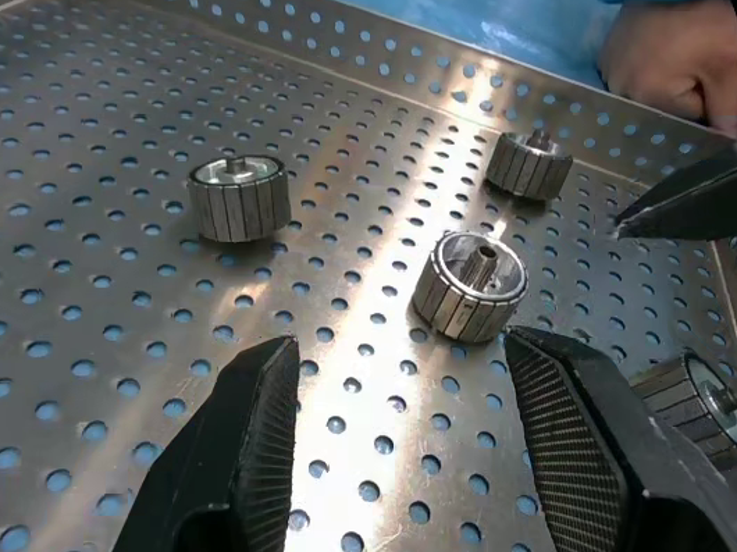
> Between pixel (x=583, y=209) and pixel (x=613, y=188), how far is it?
A) 3.7 centimeters B) 6.5 centimeters C) 11.7 centimeters
A)
> Kindly provide the distance between pixel (x=666, y=155) and pixel (x=6, y=49).
A) 99.5 centimeters B) 22.4 centimeters C) 36.8 centimeters D) 60.5 centimeters
C)
> What's nearer the camera in this picture, pixel (x=666, y=155) or pixel (x=680, y=276)?
A) pixel (x=680, y=276) B) pixel (x=666, y=155)
A)
> Which is closer to where the photo was taken from, pixel (x=474, y=527) or pixel (x=6, y=49)?
A) pixel (x=6, y=49) B) pixel (x=474, y=527)
B)
